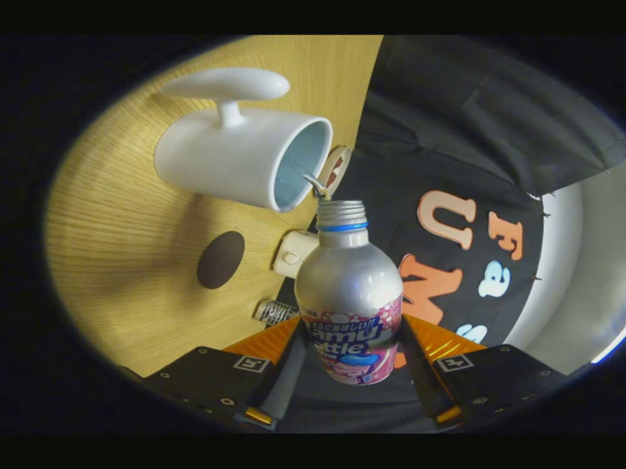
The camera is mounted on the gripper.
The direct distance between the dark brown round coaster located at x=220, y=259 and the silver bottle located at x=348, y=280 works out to 23 cm.
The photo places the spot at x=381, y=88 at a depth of 61 cm.
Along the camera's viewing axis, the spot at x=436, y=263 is 74 cm out.
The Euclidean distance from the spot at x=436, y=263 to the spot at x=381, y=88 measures 84 cm.
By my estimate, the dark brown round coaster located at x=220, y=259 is 27 cm from the camera.
